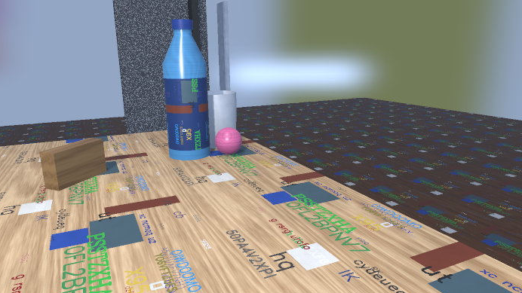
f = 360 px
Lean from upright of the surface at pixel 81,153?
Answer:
About 0°.
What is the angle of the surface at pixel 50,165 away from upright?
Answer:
About 0°.
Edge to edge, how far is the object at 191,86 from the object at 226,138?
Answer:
About 8 mm.
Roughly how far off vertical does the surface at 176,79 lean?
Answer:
About 1°.
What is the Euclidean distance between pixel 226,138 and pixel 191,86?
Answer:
About 93 mm.
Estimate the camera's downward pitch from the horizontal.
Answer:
About 14°.
